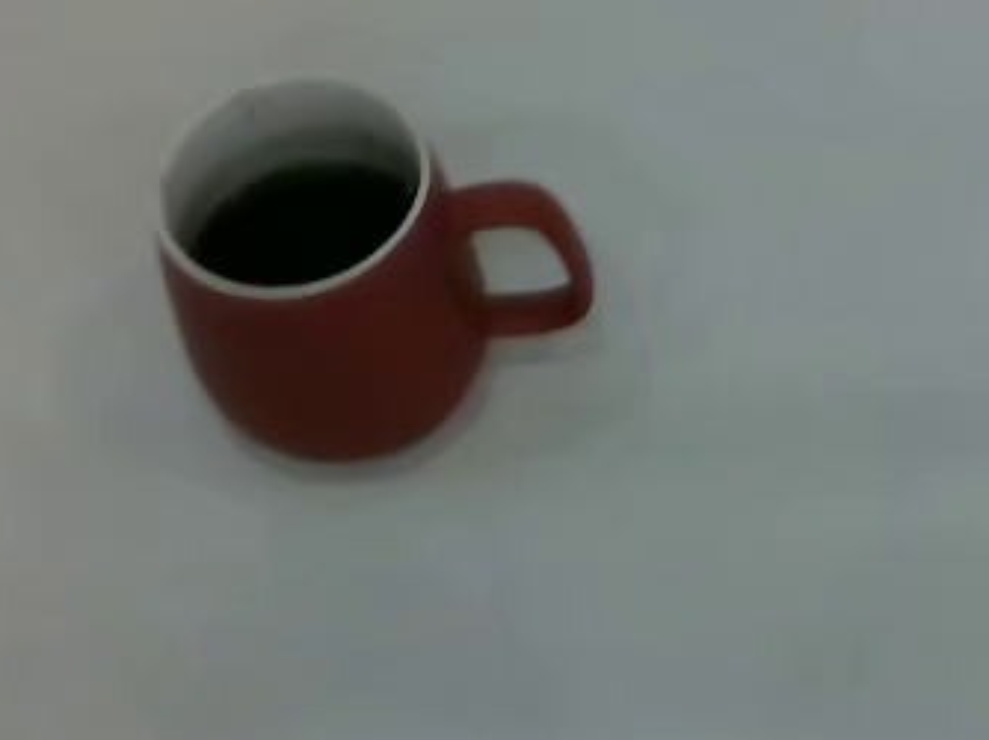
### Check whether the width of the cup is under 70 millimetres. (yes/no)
no

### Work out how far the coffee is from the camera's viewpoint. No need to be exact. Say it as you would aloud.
five hundred sixty-three millimetres

